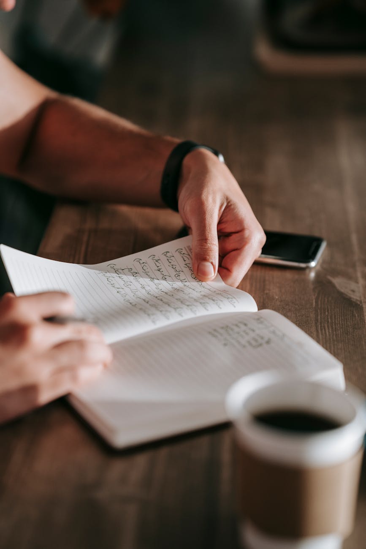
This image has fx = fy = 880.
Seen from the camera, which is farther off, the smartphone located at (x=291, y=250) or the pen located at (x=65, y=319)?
smartphone
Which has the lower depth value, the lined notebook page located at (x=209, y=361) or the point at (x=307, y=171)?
lined notebook page located at (x=209, y=361)
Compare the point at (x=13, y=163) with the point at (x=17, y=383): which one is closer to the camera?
point at (x=17, y=383)
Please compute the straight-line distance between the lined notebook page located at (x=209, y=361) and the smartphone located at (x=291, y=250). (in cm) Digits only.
21.8
